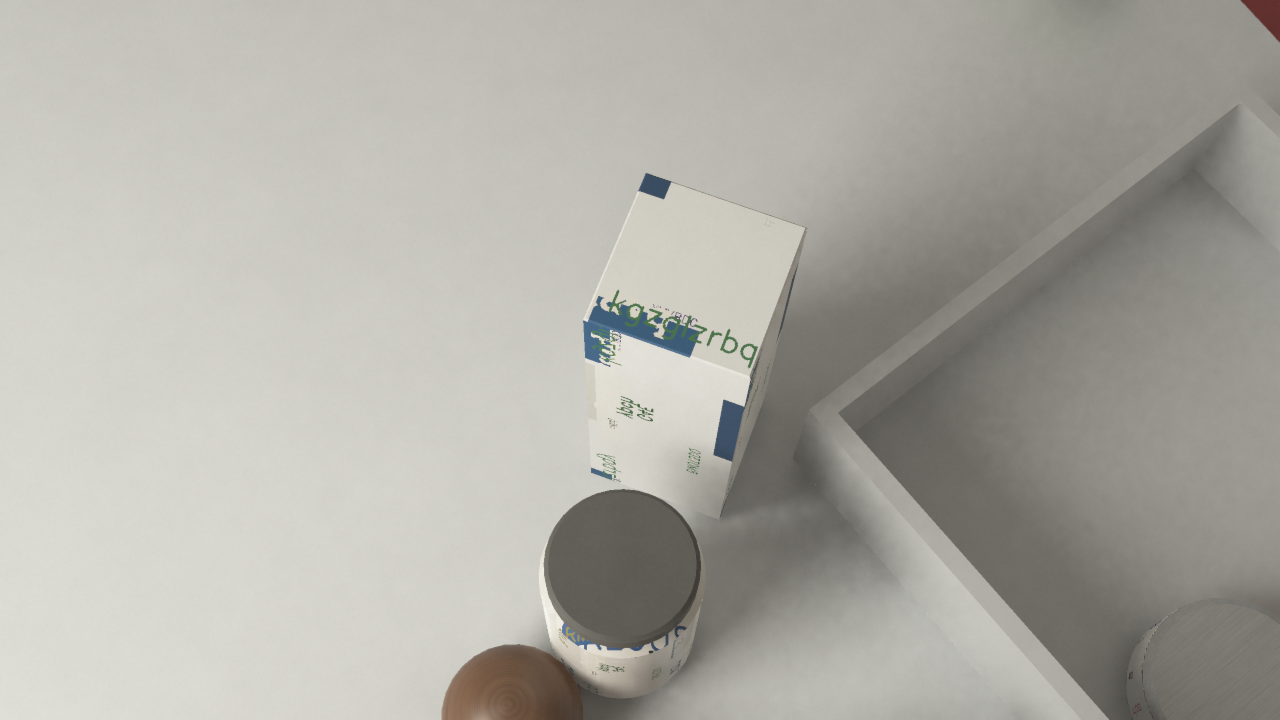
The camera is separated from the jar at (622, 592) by 25.9 inches.
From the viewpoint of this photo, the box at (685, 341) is 24.4 inches away.
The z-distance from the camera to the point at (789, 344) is 33.1 inches.
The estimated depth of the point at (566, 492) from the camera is 31.8 inches.
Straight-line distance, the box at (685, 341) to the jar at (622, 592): 4.5 inches.
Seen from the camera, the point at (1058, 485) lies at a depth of 31.9 inches.
